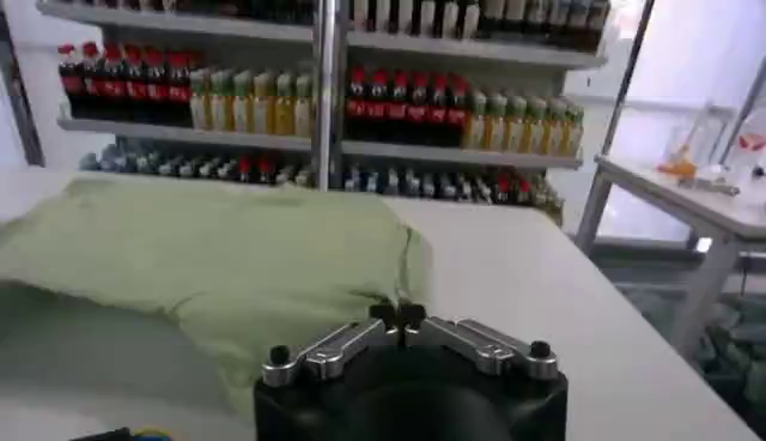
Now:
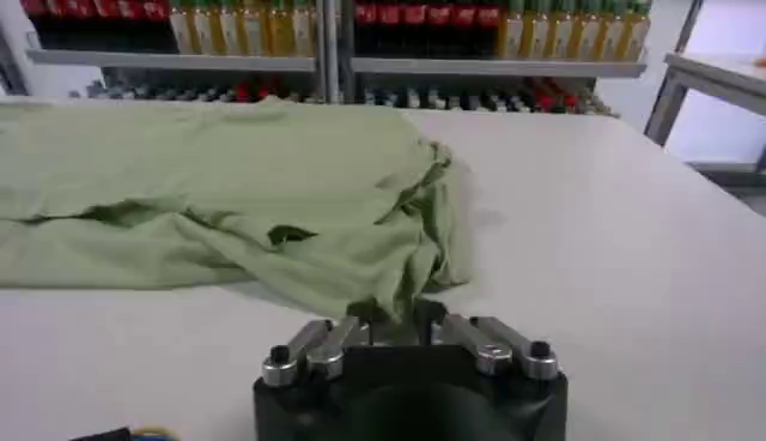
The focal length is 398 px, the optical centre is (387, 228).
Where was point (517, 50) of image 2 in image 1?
[480, 144]
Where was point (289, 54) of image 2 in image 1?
[288, 135]
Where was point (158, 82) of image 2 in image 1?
[167, 148]
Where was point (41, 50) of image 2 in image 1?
[71, 120]
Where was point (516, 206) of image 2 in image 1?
[462, 276]
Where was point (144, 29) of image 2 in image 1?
[165, 108]
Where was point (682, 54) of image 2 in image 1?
[607, 156]
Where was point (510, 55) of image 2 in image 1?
[474, 147]
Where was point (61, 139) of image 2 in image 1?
[136, 213]
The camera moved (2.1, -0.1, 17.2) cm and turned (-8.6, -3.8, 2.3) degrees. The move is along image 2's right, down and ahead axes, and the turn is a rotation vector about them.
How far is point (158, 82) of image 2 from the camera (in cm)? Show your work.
Same point in image 1: (167, 148)
Lens distortion: small
Corrected for the turn = (167, 148) rotated by (8.6, 3.8, -2.3) degrees = (188, 96)
Disparity in x = 188 - 158 = 30 px
Pixels from centre = 188 - 387 = -199 px
Depth = (focal length · move right - pixels from centre · move ahead) / disparity = (398 · 2.1 - (-199) · 17.2) / 30 = (835.8 - (-3422.8)) / 30 = 4258.6 / 30 = 142.0 cm
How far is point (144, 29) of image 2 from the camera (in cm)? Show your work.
Same point in image 1: (165, 108)
Lens distortion: small
Corrected for the turn = (165, 108) rotated by (8.6, 3.8, -2.3) degrees = (181, 54)
Disparity in x = 181 - 144 = 37 px
Pixels from centre = 181 - 387 = -206 px
Depth = (focal length · move right - pixels from centre · move ahead) / disparity = (398 · 2.1 - (-206) · 17.2) / 37 = (835.8 - (-3543.2)) / 37 = 4379 / 37 = 118.4 cm
